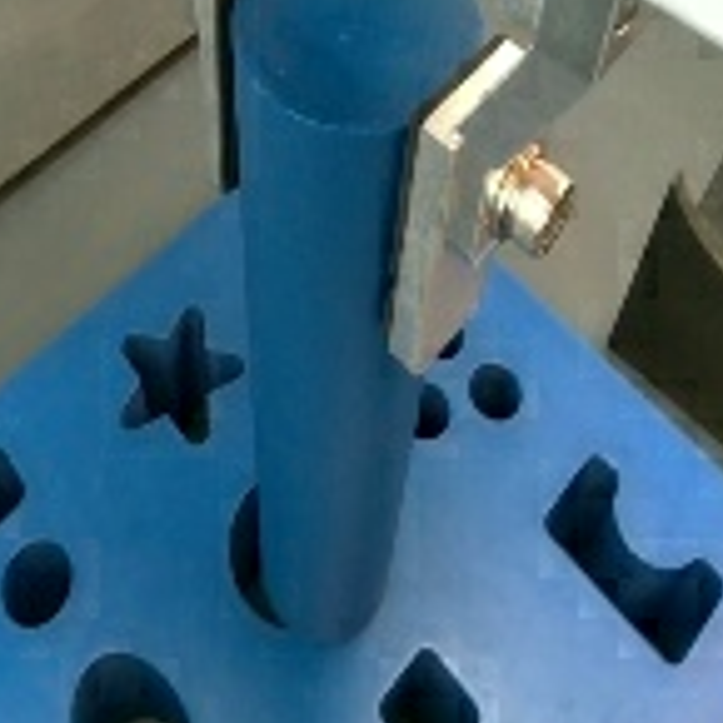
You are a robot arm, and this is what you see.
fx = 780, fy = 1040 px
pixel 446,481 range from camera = 0.260 m
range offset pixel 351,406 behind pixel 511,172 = 0.034 m
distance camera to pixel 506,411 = 0.292 m
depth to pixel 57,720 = 0.215 m
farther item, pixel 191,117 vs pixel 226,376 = pixel 191,117
